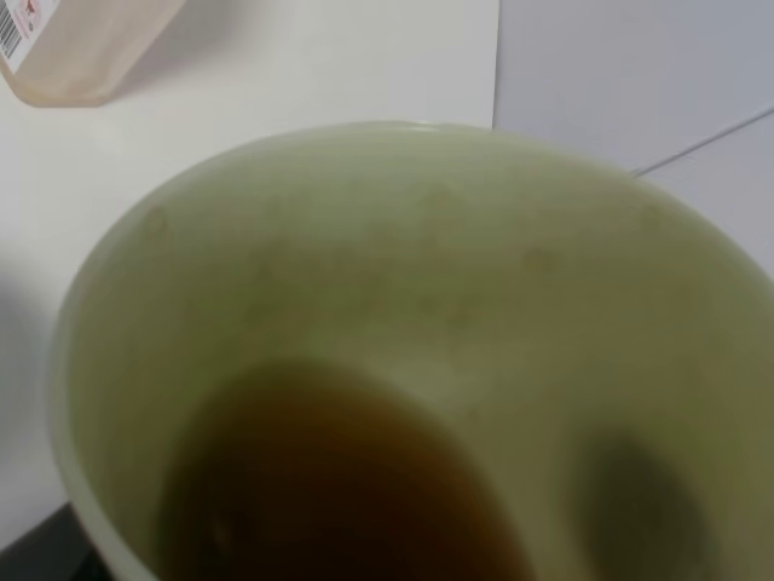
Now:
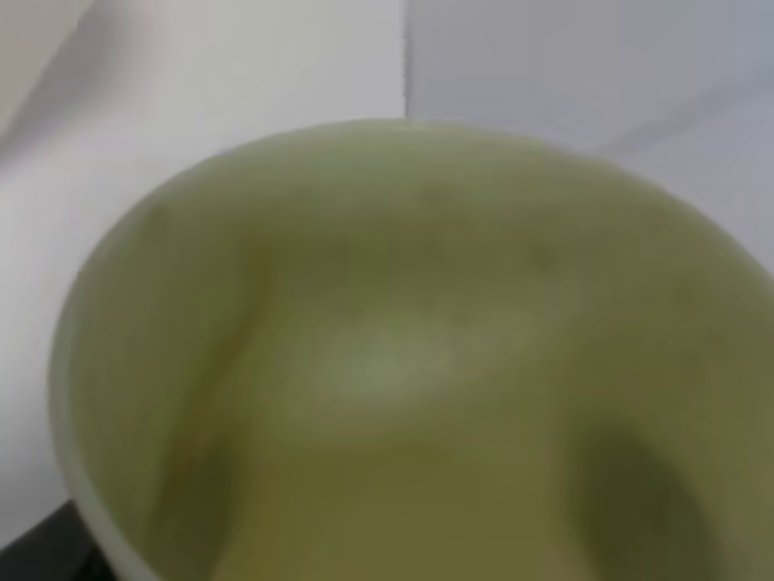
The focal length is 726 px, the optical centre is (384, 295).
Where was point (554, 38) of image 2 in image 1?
[627, 49]
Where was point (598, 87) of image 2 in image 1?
[672, 92]
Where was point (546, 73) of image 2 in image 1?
[619, 82]
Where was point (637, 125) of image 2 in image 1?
[714, 125]
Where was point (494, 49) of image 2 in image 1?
[567, 63]
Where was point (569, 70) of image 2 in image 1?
[642, 78]
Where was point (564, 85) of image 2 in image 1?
[638, 92]
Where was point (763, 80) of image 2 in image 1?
out of view
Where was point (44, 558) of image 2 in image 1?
on the gripper
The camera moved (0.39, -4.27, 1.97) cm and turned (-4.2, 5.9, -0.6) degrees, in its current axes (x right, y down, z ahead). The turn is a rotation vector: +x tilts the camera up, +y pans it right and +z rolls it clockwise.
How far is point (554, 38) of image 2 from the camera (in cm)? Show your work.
Same point in image 1: (627, 49)
Lens distortion: small
Without the rotation = (627, 49) rotated by (4.2, -5.9, 0.6) degrees = (555, -2)
Disparity in y = -2 - 38 = -40 px
Pixels from centre = -2 - 295 = -297 px
Depth = (focal length × move down - pixels from centre × move ahead) / disparity = (726 × (-4.27) - (-297) × 1.97) / (-40) = (-3100.02 - (-585.09)) / (-40) = -2514.93 / (-40) = 62.9 cm
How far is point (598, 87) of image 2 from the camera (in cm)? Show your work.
Same point in image 1: (672, 92)
Lens distortion: small
Without the rotation = (672, 92) rotated by (4.2, -5.9, 0.6) degrees = (596, 44)
Disparity in y = 44 - 87 = -43 px
Pixels from centre = 44 - 295 = -251 px
Depth = (focal length × move down - pixels from centre × move ahead) / disparity = (726 × (-4.27) - (-251) × 1.97) / (-43) = (-3100.02 - (-494.47)) / (-43) = -2605.55 / (-43) = 60.6 cm
